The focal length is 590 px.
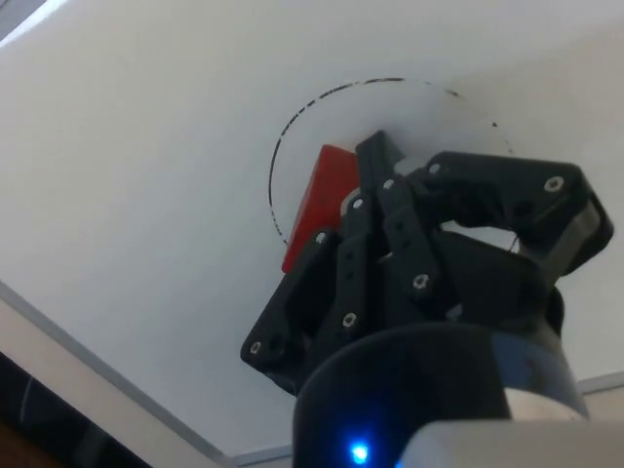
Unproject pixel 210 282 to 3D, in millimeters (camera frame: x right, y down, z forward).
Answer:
(-67, 24, 381)

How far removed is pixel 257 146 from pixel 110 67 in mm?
79

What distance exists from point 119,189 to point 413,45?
18.4cm

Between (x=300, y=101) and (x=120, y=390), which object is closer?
(x=300, y=101)

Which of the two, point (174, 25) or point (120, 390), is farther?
point (120, 390)

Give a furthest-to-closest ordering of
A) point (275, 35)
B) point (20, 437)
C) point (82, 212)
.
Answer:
1. point (20, 437)
2. point (82, 212)
3. point (275, 35)

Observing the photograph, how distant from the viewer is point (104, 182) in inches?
13.32

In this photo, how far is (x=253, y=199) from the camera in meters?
0.328

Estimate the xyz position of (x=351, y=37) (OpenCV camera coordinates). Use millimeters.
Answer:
(16, -89, 257)

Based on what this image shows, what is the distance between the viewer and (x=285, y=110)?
0.941ft

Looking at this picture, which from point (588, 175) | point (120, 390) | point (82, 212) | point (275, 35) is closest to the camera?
point (275, 35)

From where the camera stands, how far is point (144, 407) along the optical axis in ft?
1.654

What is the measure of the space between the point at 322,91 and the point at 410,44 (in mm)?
46

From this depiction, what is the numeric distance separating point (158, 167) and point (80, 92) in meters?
0.053

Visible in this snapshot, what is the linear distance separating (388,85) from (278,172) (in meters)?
0.076

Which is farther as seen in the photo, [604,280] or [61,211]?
[61,211]

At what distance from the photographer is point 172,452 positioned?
0.558 m

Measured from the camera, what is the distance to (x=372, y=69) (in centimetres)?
26.5

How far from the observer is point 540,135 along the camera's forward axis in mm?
275

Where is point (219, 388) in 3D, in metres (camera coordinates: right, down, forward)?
(-0.074, 0.113, 0.466)

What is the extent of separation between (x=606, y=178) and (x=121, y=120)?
9.52 inches

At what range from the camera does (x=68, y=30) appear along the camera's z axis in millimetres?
278

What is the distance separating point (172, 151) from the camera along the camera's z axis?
315 mm
